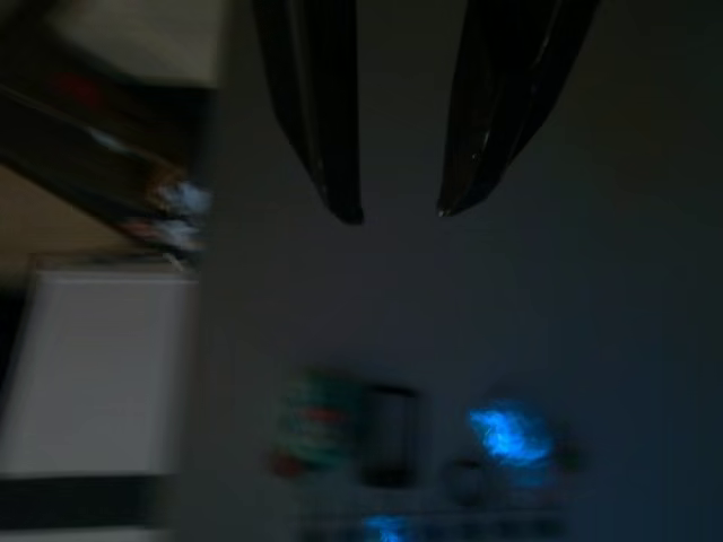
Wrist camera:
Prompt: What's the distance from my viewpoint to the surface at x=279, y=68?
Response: That's 70 millimeters.

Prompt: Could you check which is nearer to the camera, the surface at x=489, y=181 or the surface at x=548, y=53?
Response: The surface at x=548, y=53 is nearer.

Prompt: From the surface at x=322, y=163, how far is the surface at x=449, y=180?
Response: Estimated: 36 millimeters.

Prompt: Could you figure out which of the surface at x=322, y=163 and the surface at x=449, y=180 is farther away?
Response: Probably the surface at x=449, y=180.

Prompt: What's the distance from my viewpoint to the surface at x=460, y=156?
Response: Estimated at 94 millimeters.

